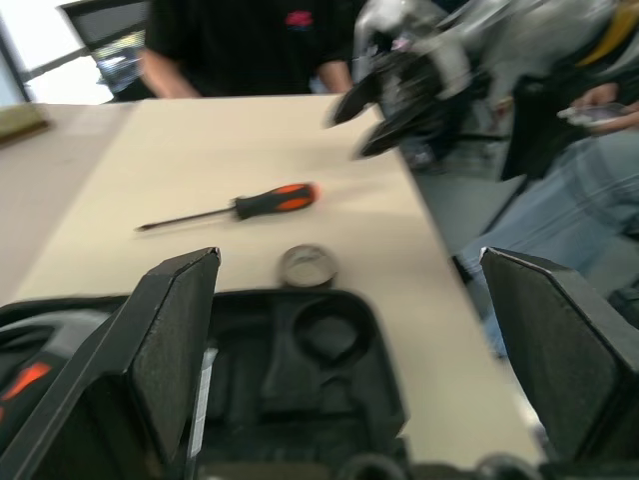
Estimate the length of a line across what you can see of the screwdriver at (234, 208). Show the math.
True size ≈ 18.6 cm
Opposite edges: (136, 229), (317, 192)
Size in pixels = √((317 − 136)² + (229 − 192)²) = 185 px
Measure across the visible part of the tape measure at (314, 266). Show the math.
True size ≈ 4.9 cm
Opposite edges: (280, 266), (336, 266)
Size in pixels = 336 − 280 = 56 px
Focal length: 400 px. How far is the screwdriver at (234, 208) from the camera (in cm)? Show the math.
Depth = focal length × true size / size in pixels = 400 × 18.6 / 185 = 40.2 cm
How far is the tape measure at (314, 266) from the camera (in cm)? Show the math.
Depth = focal length × true size / size in pixels = 400 × 4.9 / 56 = 35.0 cm
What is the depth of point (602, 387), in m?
0.062
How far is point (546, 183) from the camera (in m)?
0.837
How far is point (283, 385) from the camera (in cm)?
24.1
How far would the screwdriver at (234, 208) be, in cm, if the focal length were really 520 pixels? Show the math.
Depth = focal length × true size / size in pixels = 520 × 18.6 / 185 = 52.3 cm
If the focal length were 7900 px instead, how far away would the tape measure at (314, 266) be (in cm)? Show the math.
Depth = focal length × true size / size in pixels = 7900 × 4.9 / 56 = 691.2 cm
